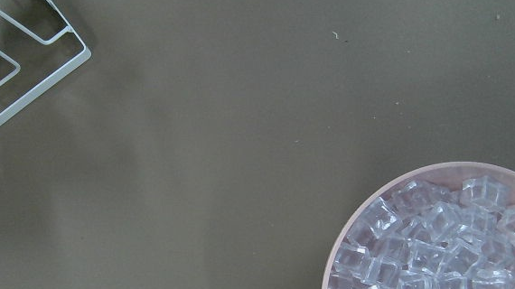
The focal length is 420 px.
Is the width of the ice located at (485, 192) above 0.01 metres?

Yes.

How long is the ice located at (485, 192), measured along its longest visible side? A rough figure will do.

0.04 metres.

